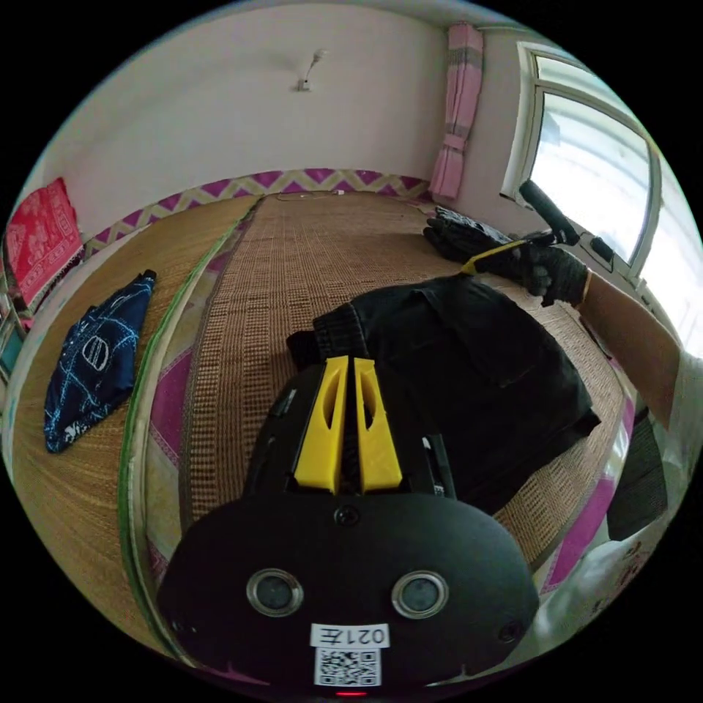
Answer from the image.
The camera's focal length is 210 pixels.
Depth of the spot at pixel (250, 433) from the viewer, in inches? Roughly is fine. about 7 in
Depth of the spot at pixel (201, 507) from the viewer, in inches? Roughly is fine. about 5 in
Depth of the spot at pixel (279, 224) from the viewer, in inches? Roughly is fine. about 25 in
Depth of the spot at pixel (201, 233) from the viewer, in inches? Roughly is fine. about 22 in
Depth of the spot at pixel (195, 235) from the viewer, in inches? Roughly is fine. about 22 in
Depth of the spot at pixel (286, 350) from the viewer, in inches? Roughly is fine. about 10 in
